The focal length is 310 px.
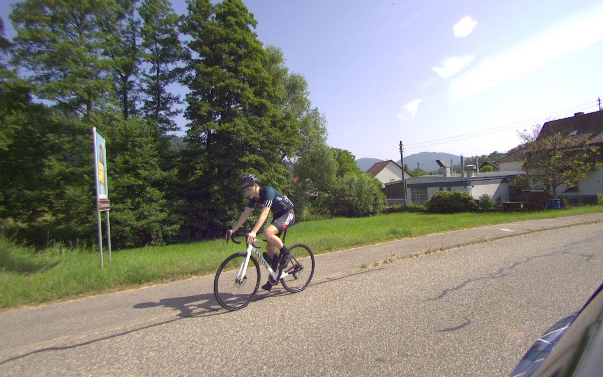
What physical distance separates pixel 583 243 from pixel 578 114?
4301 centimetres

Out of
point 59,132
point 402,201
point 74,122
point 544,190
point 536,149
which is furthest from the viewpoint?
point 402,201

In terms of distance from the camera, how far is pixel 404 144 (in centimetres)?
4644

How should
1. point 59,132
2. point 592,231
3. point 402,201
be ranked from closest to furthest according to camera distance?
1. point 592,231
2. point 59,132
3. point 402,201

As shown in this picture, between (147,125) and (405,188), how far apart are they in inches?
1415

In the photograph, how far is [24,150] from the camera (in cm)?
2252

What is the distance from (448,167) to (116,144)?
141 feet

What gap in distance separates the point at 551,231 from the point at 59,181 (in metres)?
30.2

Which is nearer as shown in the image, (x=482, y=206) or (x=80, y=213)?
(x=80, y=213)

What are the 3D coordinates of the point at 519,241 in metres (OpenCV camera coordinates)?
(6.09, 1.50, 8.55)

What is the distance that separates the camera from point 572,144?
3064cm

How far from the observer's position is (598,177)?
34.3m

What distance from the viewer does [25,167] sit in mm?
22068

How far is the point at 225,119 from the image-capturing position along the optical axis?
78.9 feet

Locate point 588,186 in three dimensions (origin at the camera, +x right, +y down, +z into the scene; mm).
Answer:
(32832, 143, 35197)

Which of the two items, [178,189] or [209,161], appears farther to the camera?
[209,161]

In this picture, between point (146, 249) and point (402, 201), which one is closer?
point (146, 249)

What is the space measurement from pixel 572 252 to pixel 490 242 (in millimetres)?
1735

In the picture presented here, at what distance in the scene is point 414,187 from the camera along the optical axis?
2111 inches

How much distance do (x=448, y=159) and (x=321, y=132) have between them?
21334 millimetres

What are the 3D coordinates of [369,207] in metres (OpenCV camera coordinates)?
(10.09, 3.07, 43.72)

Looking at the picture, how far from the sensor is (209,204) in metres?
24.2

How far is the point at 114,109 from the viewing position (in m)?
24.0
